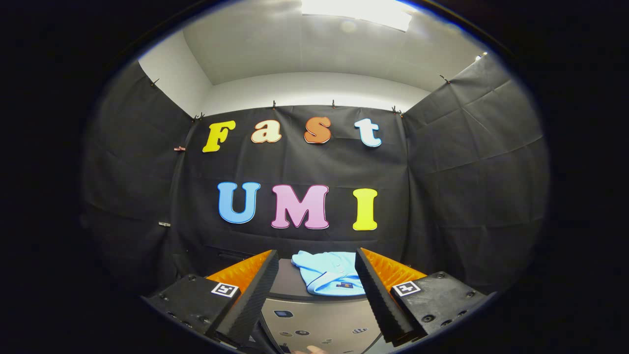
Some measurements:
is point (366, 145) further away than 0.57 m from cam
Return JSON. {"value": true}
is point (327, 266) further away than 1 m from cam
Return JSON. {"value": false}
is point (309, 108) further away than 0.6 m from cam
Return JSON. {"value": true}
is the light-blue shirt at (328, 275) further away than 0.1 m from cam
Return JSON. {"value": true}
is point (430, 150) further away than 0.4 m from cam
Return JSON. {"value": true}
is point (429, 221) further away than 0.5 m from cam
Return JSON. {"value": true}
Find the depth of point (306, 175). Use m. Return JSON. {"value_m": 1.015}
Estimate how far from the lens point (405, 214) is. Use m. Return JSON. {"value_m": 0.930}
